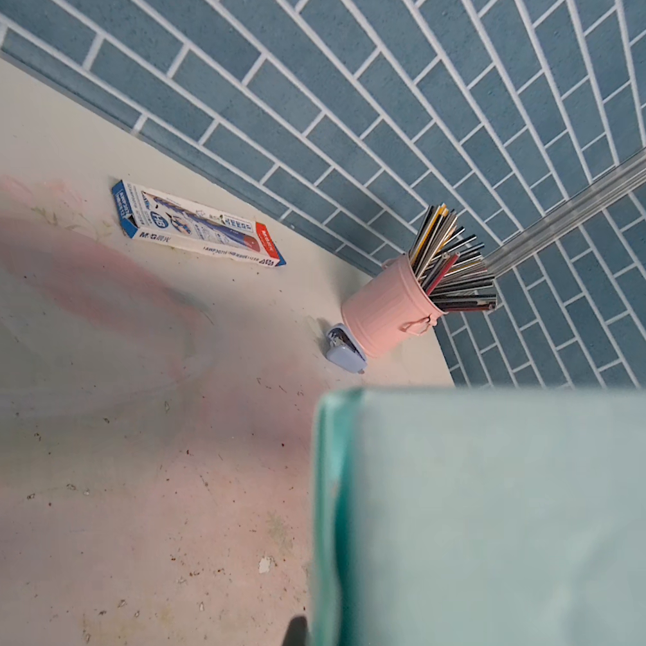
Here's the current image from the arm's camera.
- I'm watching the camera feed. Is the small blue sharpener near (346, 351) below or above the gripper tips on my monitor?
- above
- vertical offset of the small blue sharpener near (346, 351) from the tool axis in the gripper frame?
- down: 11.5 centimetres
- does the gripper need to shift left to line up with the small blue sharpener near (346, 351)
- no
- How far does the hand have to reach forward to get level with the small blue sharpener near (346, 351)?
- 42.3 centimetres
